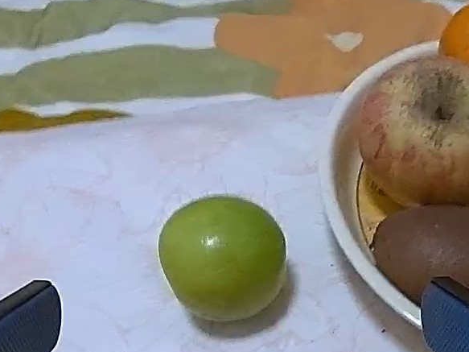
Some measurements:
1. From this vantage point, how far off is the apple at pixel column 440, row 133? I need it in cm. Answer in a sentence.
From the lens, the apple at pixel column 440, row 133 is about 23.6 cm away.
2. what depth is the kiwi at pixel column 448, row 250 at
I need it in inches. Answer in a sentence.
The camera sees the kiwi at pixel column 448, row 250 at a depth of 8.7 in.
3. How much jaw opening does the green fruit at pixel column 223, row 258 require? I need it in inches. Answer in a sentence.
Measured across, the green fruit at pixel column 223, row 258 comes to 2.0 in.
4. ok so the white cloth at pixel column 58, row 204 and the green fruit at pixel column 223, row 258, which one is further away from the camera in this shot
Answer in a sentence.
Given the white cloth at pixel column 58, row 204 and the green fruit at pixel column 223, row 258, the farther one from the lens is the white cloth.
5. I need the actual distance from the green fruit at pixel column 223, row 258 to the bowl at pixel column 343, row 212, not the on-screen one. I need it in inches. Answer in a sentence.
The segment joining the green fruit at pixel column 223, row 258 and the bowl at pixel column 343, row 212 has a length of 2.3 in.
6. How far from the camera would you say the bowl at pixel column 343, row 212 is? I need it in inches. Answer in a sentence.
The z-distance from the camera to the bowl at pixel column 343, row 212 is 10.0 in.
